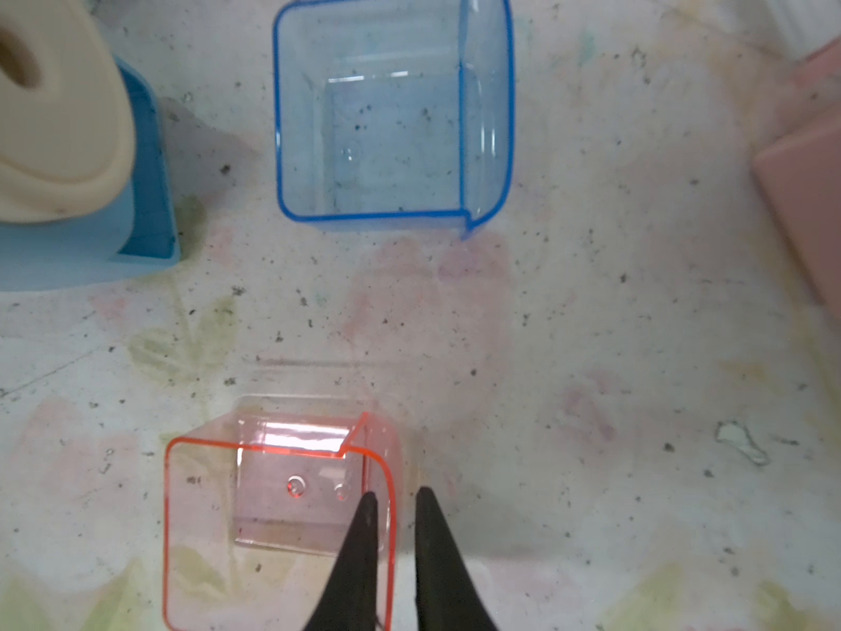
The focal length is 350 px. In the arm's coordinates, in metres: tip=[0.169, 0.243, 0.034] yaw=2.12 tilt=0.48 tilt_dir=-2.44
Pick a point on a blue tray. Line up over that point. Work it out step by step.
Blue tray: pixel (392, 115)
Going straight down, the gripper lands at: (399, 473)
Offset right in the picture ≈ -0.003 m
Offset up in the picture ≈ 0.108 m
Picture right, in the arm's axes = (cos(yaw), sin(yaw)) = (cos(2.12), sin(2.12)) = (-0.522, 0.853)
Picture up, in the arm's axes = (-sin(yaw), cos(yaw)) = (-0.853, -0.522)
Move = offset right * picture right + offset up * picture up = -0.003 * (-0.522, 0.853) + 0.108 * (-0.853, -0.522) = (-0.091, -0.059) m
Target = tip + move = (0.169, 0.243) + (-0.091, -0.059) = (0.078, 0.184) m
Distance to move = sqrt((-0.091)^2 + (-0.059)^2) = 0.108 m
Already lined up (within 0.02 m)? 0.108 >= 0.02, so no
